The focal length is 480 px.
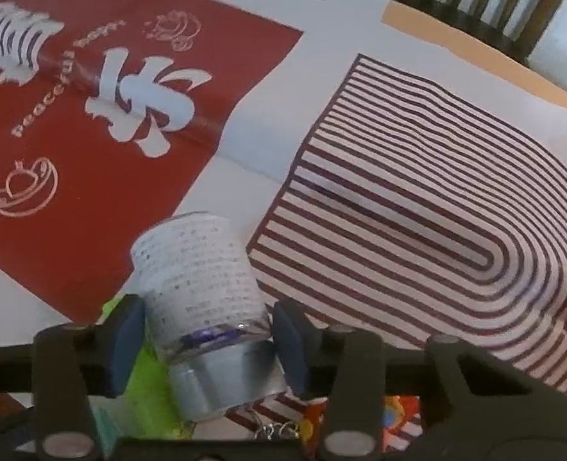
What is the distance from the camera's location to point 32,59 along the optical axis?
0.23 metres

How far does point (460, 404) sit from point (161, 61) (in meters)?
0.22

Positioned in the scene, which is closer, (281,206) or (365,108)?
(281,206)

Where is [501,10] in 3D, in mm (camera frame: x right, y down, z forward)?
(460, -429, 823)

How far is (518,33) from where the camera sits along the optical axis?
2.743 feet

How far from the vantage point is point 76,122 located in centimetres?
22.2

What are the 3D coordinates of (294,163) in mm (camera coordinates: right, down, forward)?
(5, -31, 218)

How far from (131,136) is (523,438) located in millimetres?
211

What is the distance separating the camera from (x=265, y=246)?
20.8 centimetres

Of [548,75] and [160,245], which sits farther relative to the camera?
[548,75]

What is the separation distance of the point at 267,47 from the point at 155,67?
0.235 ft

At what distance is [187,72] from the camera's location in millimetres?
231

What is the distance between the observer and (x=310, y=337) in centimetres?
10.7

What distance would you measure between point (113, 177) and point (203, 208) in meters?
0.04

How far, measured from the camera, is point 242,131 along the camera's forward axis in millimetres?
221

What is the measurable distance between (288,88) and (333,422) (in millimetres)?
203

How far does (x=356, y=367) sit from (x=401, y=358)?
1.6 centimetres

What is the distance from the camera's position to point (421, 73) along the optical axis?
0.903 feet

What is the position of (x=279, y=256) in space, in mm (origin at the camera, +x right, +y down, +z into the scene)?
(-1, 11, 207)

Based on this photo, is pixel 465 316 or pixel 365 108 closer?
pixel 465 316

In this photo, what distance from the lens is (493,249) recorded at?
209mm

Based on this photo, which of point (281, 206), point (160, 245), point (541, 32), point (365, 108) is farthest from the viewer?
point (541, 32)

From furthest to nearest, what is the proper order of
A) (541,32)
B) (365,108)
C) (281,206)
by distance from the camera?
1. (541,32)
2. (365,108)
3. (281,206)
